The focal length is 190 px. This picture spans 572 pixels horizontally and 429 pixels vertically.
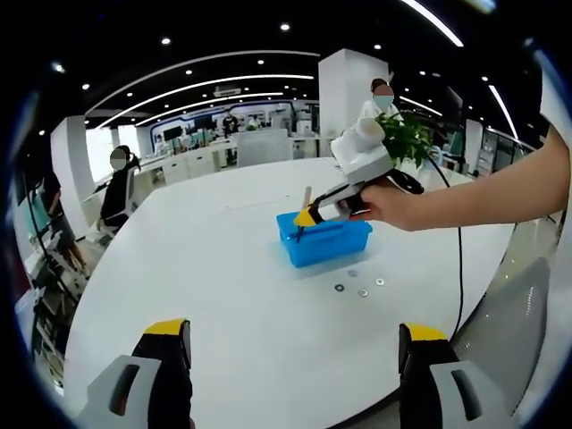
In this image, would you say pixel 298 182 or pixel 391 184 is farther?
pixel 298 182

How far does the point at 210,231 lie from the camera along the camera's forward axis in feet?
1.515

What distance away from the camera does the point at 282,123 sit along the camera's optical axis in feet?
9.492

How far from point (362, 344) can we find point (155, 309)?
34.7 centimetres

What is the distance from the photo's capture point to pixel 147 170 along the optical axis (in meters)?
2.058

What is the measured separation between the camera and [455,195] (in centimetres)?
16.9

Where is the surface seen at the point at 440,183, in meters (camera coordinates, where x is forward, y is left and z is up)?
(0.538, -0.543, 0.177)

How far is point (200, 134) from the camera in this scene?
405.1cm

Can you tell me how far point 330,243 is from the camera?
334mm

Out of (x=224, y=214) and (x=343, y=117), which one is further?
(x=343, y=117)

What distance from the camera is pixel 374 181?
0.231m

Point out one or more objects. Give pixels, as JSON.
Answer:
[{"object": "leafy plant", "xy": [407, 138]}]

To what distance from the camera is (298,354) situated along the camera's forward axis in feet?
0.675

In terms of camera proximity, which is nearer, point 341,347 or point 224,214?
point 341,347

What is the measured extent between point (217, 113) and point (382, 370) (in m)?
5.680

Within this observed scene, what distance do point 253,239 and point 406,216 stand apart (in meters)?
0.325

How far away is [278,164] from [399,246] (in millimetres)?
863

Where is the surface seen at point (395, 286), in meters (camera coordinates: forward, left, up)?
(0.289, -0.176, -0.098)
